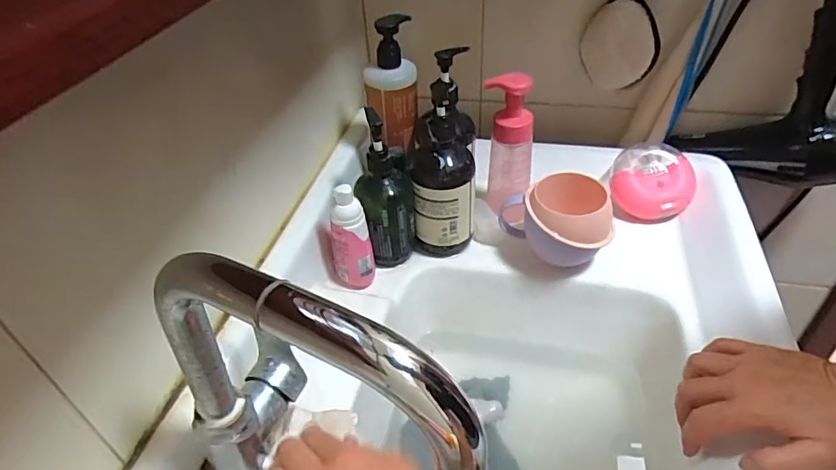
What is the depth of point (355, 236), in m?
0.545
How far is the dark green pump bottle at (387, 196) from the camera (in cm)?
58.8
